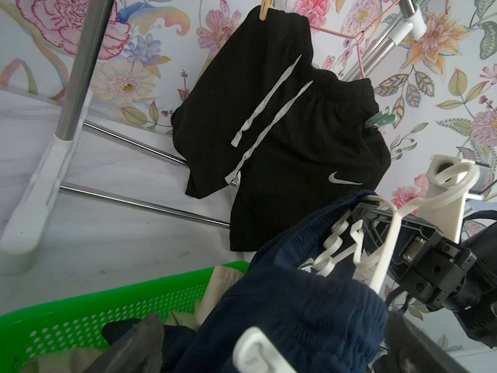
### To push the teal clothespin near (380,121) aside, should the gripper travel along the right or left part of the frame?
right

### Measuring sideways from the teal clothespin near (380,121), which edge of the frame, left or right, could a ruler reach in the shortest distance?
right

